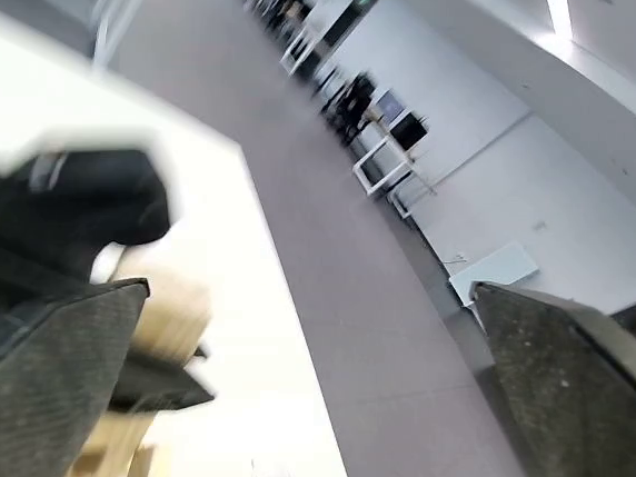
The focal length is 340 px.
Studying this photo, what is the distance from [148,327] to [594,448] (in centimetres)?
16.0

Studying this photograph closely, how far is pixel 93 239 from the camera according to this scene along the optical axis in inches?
5.71

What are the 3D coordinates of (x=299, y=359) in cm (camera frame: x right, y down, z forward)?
(-2.7, 17.7, 47.8)

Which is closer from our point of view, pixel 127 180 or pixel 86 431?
pixel 86 431

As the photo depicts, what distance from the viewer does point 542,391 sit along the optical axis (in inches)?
2.86

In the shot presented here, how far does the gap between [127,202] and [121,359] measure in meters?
0.08

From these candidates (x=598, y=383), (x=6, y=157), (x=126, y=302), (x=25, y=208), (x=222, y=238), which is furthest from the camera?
(x=222, y=238)

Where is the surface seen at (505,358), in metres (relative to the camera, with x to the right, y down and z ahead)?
(0.047, 0.030, 0.084)

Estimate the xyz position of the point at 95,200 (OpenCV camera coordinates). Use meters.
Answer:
(-0.091, -0.015, 0.139)

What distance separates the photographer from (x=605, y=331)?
6.4 centimetres

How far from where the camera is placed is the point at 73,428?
68mm

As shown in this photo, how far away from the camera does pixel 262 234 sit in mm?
615

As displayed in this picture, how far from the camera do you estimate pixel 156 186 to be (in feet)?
0.50

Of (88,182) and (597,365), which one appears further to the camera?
(88,182)

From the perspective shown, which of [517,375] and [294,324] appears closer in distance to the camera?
[517,375]

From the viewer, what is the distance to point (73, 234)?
0.14 m

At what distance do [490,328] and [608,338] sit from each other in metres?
0.03

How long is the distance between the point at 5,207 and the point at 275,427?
0.34 m

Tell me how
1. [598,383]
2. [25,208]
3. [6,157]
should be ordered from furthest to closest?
[6,157] > [25,208] > [598,383]

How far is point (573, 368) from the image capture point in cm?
6.6

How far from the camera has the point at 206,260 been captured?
464 millimetres
